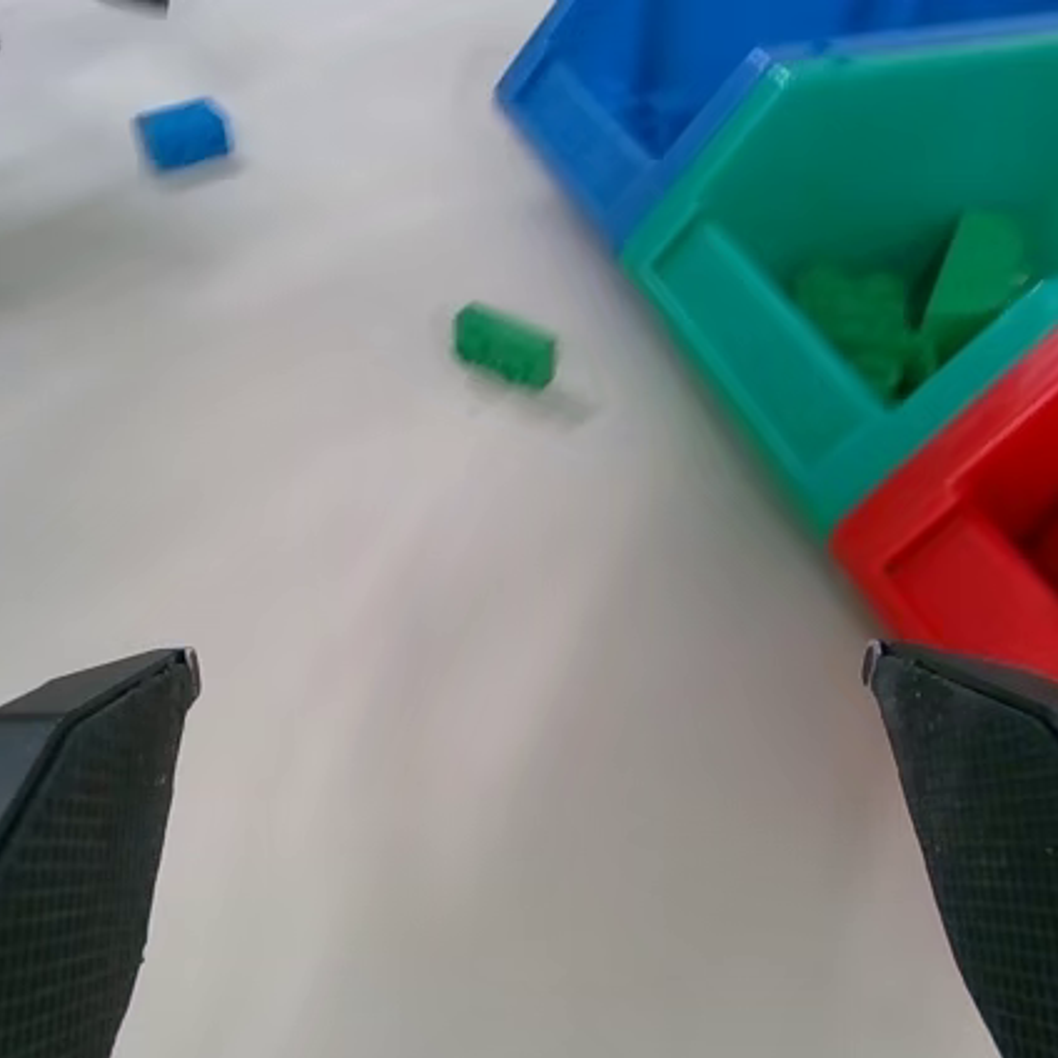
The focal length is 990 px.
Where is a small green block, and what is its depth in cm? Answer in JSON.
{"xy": [495, 343], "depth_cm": 29.2}
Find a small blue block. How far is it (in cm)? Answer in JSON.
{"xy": [185, 135], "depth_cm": 38.4}
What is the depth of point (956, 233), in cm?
28.7
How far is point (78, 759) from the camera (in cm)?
7.2
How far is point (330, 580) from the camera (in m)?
0.248
